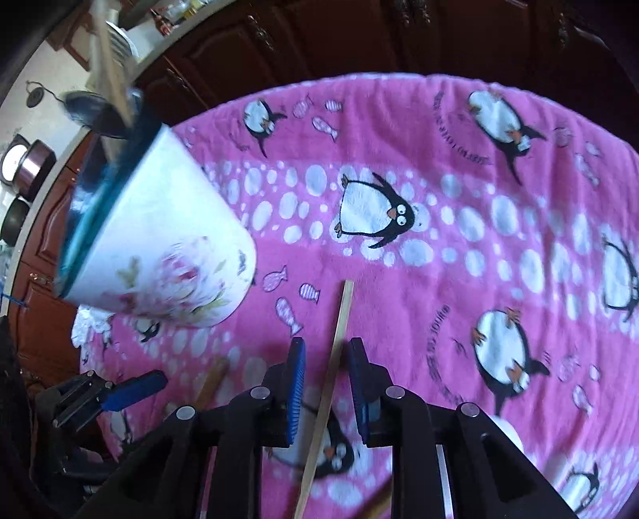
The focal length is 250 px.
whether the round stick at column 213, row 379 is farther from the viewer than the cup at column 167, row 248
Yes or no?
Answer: Yes.
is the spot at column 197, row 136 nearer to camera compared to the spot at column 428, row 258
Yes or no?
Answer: No.
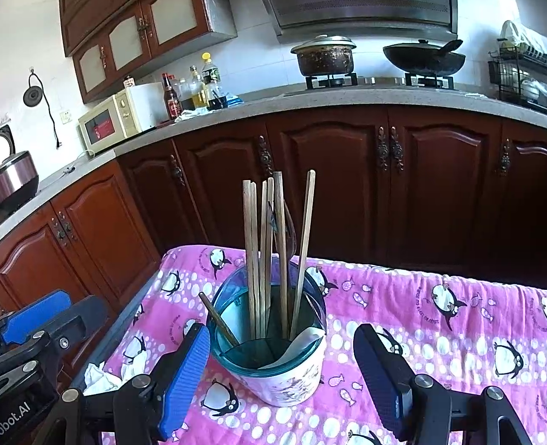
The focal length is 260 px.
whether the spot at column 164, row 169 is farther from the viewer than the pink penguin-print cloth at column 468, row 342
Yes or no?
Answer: Yes.
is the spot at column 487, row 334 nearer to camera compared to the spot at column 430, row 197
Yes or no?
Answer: Yes.
